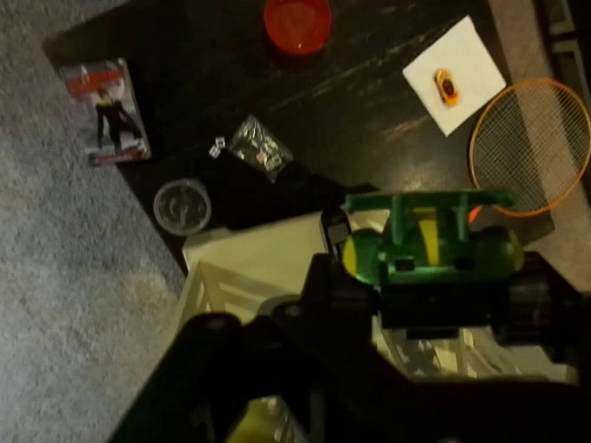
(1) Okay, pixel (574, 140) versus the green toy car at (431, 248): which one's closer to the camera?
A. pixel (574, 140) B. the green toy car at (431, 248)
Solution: B
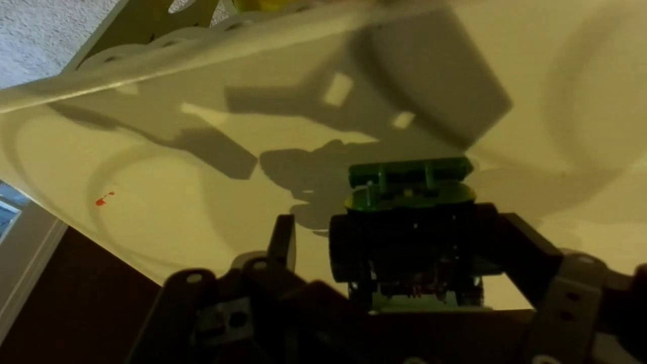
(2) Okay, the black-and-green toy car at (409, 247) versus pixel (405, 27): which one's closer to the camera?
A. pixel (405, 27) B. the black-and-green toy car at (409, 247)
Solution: A
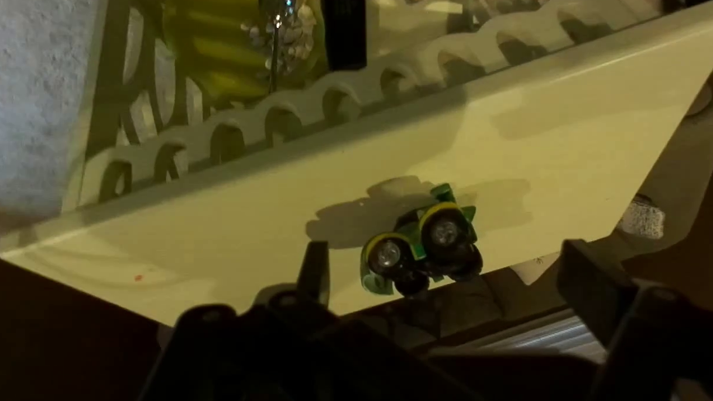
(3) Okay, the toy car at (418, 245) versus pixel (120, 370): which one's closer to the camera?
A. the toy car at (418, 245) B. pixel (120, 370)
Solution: A
